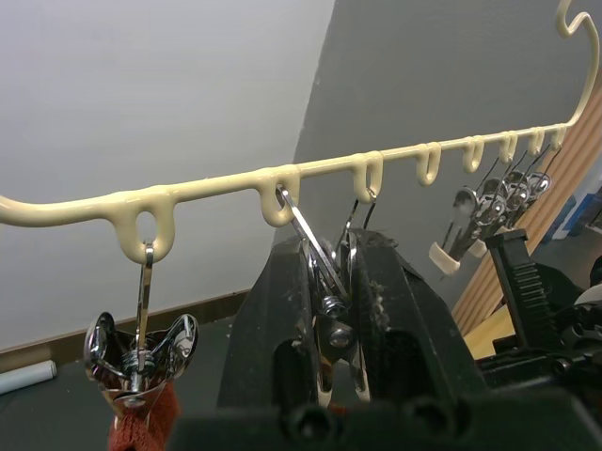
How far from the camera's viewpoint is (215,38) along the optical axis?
0.743 meters

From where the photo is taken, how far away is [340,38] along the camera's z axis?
2.825 feet

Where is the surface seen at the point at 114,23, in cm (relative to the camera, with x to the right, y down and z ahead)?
(-32.9, -34.0, 63.0)

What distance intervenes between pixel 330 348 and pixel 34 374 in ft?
3.352

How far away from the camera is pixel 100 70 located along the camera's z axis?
65.3cm

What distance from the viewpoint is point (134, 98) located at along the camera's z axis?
0.708 meters

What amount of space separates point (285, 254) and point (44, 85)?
0.726 metres

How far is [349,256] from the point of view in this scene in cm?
8.8

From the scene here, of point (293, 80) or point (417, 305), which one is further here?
point (293, 80)

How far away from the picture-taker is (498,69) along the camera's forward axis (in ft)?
2.070

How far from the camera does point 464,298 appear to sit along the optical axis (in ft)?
1.725

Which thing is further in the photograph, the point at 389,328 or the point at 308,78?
the point at 308,78

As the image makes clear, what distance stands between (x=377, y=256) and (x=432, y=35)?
759 mm

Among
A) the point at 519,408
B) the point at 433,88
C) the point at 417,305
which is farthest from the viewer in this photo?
the point at 433,88

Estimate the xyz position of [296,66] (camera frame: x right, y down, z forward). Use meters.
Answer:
(-0.022, -0.370, 0.885)

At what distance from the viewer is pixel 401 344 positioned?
0.065 m

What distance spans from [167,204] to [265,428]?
0.221 ft
